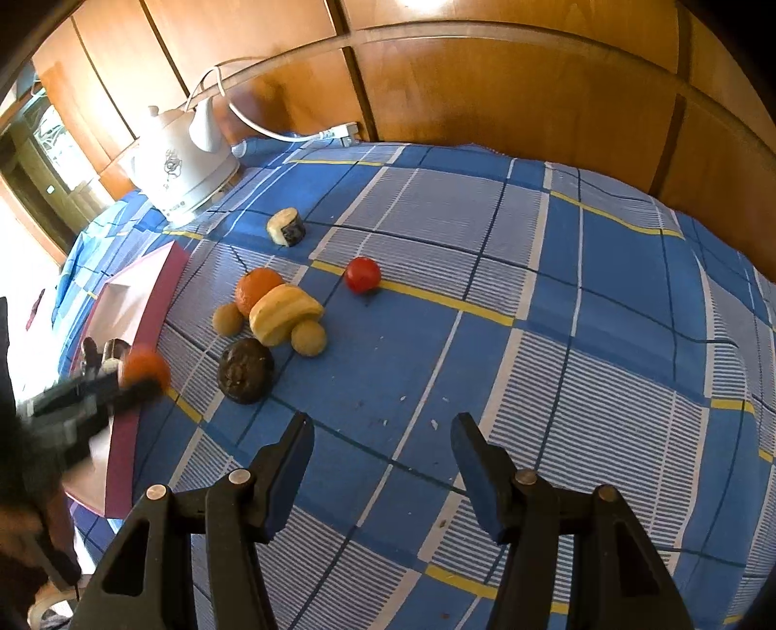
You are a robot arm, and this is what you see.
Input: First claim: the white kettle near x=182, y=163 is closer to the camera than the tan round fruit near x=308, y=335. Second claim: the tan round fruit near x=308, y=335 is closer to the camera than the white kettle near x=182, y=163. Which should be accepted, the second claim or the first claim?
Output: the second claim
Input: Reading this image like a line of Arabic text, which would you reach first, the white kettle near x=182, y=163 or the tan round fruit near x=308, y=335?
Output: the tan round fruit
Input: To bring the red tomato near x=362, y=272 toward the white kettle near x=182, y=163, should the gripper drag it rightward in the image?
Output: no
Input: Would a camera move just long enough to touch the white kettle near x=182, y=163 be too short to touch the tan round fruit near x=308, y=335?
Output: no
